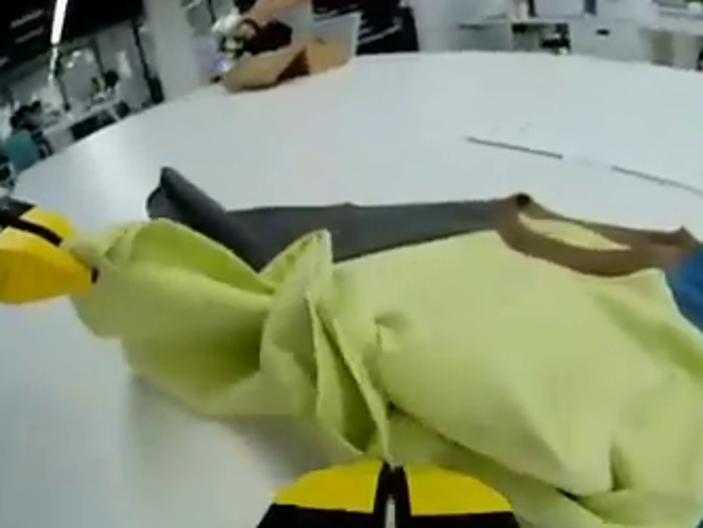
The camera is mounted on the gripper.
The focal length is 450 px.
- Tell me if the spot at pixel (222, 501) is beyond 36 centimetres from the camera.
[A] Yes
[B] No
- [B] No
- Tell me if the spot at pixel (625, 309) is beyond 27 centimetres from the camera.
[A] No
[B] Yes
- [A] No
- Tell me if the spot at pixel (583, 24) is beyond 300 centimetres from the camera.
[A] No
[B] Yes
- [A] No
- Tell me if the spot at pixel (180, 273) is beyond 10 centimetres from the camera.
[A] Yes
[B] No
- [A] Yes
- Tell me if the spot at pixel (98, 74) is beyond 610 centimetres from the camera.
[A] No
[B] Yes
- [A] No
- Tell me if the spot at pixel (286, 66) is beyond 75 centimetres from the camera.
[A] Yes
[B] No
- [A] Yes
